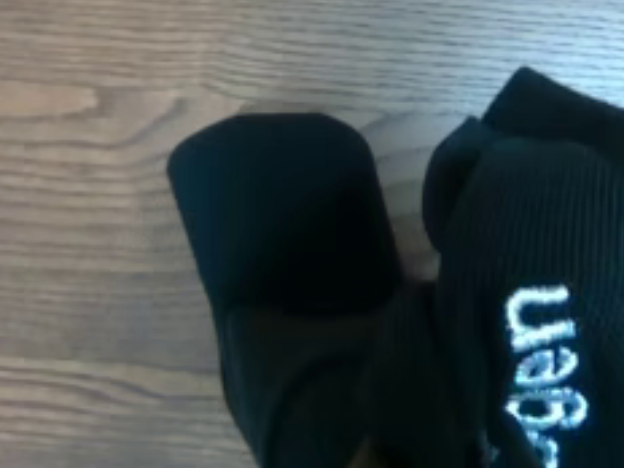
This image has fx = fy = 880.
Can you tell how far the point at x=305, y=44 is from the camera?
40.5cm
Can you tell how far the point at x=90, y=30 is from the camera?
41.7cm
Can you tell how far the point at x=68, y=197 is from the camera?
42.1cm
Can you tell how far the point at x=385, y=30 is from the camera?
40.0cm
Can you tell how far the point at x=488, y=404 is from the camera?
9.2cm
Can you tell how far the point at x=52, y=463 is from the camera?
42.7cm
